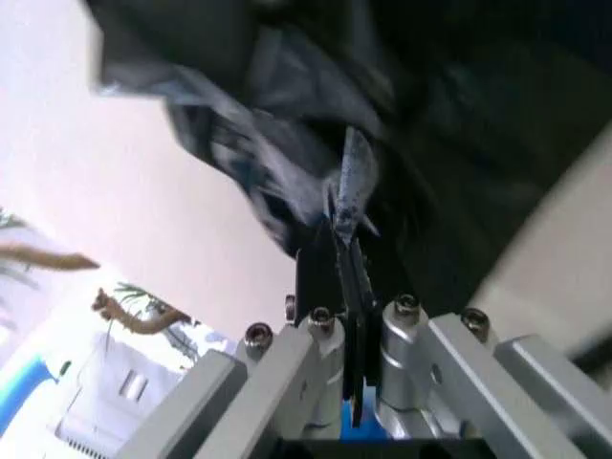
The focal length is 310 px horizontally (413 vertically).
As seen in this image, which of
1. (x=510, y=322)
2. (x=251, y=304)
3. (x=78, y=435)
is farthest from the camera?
(x=78, y=435)

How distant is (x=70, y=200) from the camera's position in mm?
575

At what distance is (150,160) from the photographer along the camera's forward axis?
1.595 ft

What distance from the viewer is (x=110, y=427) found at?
1076mm

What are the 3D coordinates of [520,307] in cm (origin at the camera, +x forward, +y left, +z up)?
(45.4, -32.4, -8.3)

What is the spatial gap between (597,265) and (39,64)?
2.560 ft

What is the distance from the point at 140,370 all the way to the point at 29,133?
87.9cm

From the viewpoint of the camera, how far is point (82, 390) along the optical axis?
108.7 cm

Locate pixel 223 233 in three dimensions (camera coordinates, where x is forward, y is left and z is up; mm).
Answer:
(533, 135, -1)

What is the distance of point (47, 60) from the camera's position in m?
0.432

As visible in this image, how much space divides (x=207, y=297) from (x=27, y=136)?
1.208 feet

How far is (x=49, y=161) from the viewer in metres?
0.534

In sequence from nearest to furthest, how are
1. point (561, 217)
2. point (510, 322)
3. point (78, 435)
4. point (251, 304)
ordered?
point (561, 217), point (510, 322), point (251, 304), point (78, 435)

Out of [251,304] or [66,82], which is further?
[251,304]

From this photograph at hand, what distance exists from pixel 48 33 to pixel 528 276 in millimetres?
695

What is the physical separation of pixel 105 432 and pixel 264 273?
3.022 feet

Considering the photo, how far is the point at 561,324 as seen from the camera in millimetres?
451

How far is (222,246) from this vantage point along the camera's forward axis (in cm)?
54.9

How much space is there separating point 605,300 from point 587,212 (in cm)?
12.6

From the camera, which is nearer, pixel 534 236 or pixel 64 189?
pixel 534 236

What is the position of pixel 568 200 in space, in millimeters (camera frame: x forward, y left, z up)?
(357, -311, 29)

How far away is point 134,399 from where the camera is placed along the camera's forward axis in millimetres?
1144

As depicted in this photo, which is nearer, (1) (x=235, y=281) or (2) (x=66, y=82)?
(2) (x=66, y=82)
